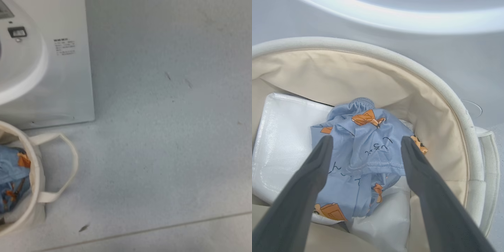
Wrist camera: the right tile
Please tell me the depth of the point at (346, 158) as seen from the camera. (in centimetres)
Around 22.3 centimetres.
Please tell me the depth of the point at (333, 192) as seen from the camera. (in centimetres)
Around 21.6 centimetres.
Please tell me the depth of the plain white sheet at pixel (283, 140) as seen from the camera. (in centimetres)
Around 26.7 centimetres.
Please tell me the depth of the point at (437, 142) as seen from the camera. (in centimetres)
Around 21.7 centimetres.
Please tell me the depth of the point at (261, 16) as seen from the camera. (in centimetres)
Around 20.7 centimetres.
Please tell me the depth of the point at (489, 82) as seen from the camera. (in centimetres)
Around 23.5 centimetres.
